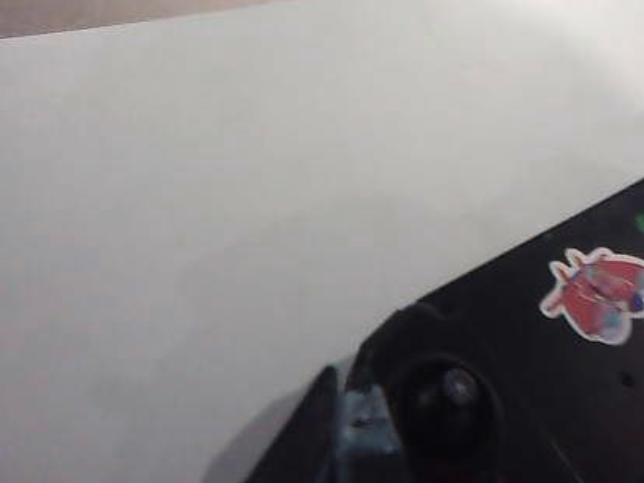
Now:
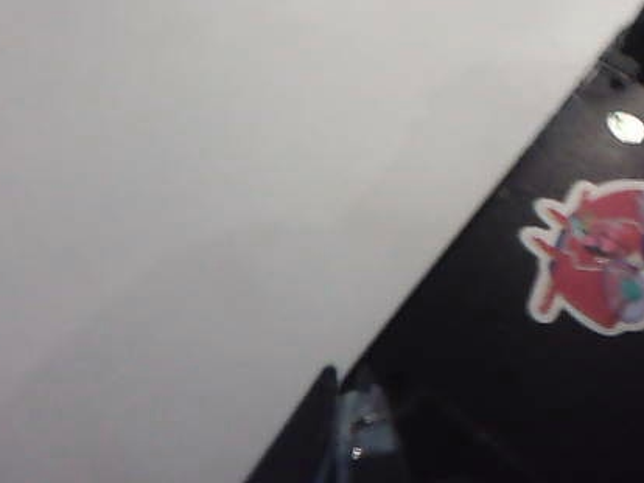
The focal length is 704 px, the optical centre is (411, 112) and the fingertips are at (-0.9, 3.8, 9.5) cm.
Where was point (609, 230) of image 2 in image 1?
[610, 282]
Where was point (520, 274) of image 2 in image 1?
[542, 284]
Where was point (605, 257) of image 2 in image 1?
[602, 296]
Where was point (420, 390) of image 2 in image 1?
[462, 311]
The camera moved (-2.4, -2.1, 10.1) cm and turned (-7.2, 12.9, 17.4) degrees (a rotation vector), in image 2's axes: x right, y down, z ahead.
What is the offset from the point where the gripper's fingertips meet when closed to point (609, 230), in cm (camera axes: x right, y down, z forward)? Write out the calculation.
In image 1: (610, 282)
Lens distortion: small
Corrected for the turn = (610, 282) rotated by (7.2, -12.9, -17.4) degrees = (472, 147)
Shift in x = 472 - 609 = -137 px
Pixels from centre = 472 - 411 = 61 px
Depth = (focal length × move right - pixels from centre × move ahead) / shift = (704 × (-2.4) - 61 × 10.1) / (-137) = (-1689.6 - 616.1) / (-137) = -2305.7 / (-137) = 16.8 cm
Right of the camera = (x - centre x) × depth / focal length = (609 - 411) × 16.8 / 704 = 4.7 cm
Down from the camera = (y - centre y) × depth / focal length = (230 - 112) × 16.8 / 704 = 2.8 cm
Offset = (right, down, depth) - fingertips = (4.7, 2.8, 16.8) - (-0.9, 3.8, 9.5) = (5.6, -1.0, 7.3) cm
If I closed now, would that point be between the fingertips? no
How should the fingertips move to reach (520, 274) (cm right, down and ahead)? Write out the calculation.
In image 1: (542, 284)
Lens distortion: small
Corrected for the turn = (542, 284) rotated by (7.2, -12.9, -17.4) degrees = (414, 169)
Shift in x = 414 - 520 = -106 px
Pixels from centre = 414 - 411 = 3 px
Depth = (focal length × move right - pixels from centre × move ahead) / shift = (704 × (-2.4) - 3 × 10.1) / (-106) = (-1689.6 - 30.3) / (-106) = -1719.9 / (-106) = 16.2 cm
Right of the camera = (x - centre x) × depth / focal length = (520 - 411) × 16.2 / 704 = 2.5 cm
Down from the camera = (y - centre y) × depth / focal length = (274 - 112) × 16.2 / 704 = 3.7 cm
Offset = (right, down, depth) - fingertips = (2.5, 3.7, 16.2) - (-0.9, 3.8, 9.5) = (3.4, -0.1, 6.7) cm
If I closed now, would that point be between the fingertips? no
